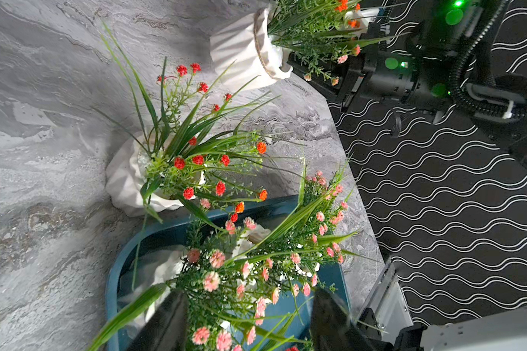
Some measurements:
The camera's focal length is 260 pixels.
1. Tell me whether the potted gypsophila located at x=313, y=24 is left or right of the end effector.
Right
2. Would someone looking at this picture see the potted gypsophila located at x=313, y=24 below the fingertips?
No
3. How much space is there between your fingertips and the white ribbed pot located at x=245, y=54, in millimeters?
294 millimeters
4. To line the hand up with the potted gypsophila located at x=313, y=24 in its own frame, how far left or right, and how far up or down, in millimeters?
Right by 72 millimeters, up by 89 millimeters
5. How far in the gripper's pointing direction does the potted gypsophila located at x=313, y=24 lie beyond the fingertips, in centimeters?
26.8 centimeters
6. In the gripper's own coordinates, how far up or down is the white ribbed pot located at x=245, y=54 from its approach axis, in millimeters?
Up by 57 millimeters
